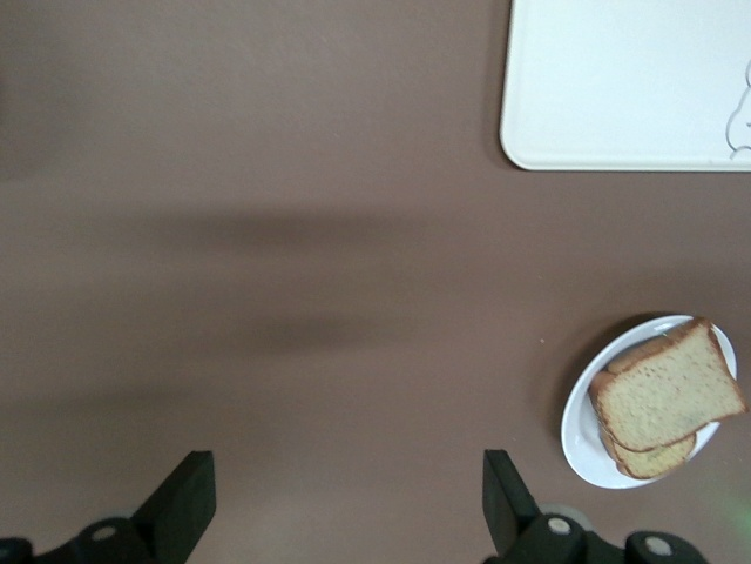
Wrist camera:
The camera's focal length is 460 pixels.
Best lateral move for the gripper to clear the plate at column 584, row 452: left.
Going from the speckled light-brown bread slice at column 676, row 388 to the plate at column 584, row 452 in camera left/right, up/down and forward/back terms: 2.9 inches left, 3.3 inches down and 1.9 inches forward.
